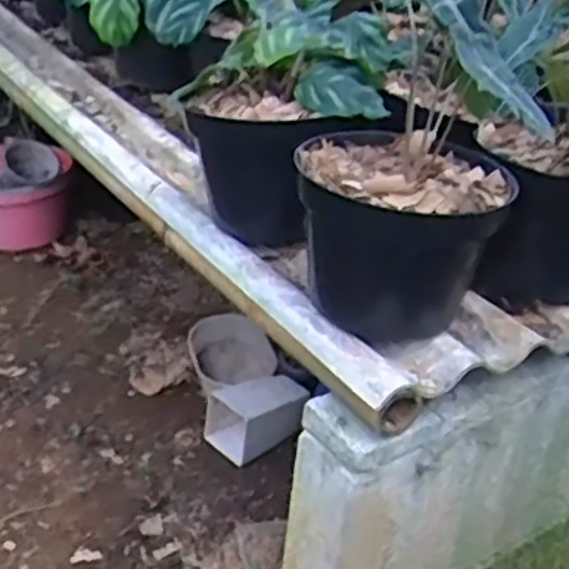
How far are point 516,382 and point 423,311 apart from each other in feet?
0.374

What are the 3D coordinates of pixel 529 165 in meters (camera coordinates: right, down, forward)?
(0.212, -0.103, 0.707)

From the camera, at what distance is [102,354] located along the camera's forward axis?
1.388 metres

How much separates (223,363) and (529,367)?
0.771 metres

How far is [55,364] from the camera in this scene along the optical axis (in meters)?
1.366

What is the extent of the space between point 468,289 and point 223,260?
0.752 ft

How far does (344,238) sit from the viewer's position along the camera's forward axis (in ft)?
2.094

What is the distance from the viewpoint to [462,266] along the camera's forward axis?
665 mm

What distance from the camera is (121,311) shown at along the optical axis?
4.951 ft

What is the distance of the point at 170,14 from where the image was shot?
1107mm

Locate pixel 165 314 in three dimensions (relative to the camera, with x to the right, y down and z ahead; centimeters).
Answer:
(-22.2, 5.7, 155.0)

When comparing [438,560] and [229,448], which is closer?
[438,560]

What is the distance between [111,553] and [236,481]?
0.652 feet

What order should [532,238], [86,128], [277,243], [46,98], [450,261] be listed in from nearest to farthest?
[450,261]
[532,238]
[277,243]
[86,128]
[46,98]

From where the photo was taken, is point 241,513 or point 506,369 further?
point 241,513

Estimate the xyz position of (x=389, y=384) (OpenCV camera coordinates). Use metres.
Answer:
(0.079, 0.075, 0.613)

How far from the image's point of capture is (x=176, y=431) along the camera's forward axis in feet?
4.033

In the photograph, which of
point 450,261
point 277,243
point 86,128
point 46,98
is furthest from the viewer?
point 46,98

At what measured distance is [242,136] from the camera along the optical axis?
76.6 centimetres

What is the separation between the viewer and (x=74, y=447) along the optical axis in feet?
3.946

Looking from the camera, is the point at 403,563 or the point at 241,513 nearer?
the point at 403,563

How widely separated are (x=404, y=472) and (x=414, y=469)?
14 mm

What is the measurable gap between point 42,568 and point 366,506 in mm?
540
